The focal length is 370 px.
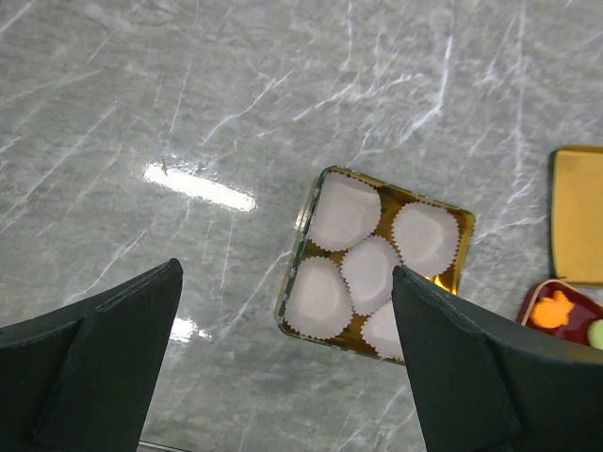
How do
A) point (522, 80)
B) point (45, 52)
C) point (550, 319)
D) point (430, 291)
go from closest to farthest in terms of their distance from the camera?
1. point (430, 291)
2. point (45, 52)
3. point (550, 319)
4. point (522, 80)

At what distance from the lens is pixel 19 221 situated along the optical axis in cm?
35.3

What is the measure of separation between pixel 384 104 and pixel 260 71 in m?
0.15

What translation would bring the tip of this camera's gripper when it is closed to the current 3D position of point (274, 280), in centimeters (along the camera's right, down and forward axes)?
(-2.1, 3.8, 24.5)

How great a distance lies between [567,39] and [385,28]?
255mm

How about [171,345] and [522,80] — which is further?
[522,80]

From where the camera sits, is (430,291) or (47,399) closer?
(47,399)

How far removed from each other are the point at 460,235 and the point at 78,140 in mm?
408

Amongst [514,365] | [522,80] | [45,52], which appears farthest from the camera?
[522,80]

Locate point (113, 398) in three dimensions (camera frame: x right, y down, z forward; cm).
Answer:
(-4.9, 4.5, 9.6)

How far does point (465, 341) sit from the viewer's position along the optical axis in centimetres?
8.4

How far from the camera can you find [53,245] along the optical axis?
1.171 ft

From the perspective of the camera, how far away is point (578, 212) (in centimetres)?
46.7

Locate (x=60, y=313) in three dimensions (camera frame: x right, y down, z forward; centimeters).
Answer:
(-6.0, 2.1, 9.1)

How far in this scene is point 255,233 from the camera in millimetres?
393

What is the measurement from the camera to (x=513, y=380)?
0.214ft

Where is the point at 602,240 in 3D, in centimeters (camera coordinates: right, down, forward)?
(39.1, 1.6, 47.2)

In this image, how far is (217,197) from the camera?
0.39m

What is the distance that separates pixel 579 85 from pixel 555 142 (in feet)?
0.29

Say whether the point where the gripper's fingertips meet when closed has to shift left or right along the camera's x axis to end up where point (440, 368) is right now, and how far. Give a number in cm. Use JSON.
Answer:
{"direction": "right", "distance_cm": 4.3}

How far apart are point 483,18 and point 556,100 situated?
14.1 centimetres

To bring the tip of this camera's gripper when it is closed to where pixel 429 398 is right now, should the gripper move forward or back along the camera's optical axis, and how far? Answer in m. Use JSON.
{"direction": "back", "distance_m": 0.043}

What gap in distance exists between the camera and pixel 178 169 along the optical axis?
382 millimetres

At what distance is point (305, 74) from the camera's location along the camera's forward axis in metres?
0.41

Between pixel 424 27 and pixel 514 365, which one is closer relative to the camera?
pixel 514 365

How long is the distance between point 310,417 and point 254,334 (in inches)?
4.29

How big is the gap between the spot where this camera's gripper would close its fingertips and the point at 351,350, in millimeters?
239
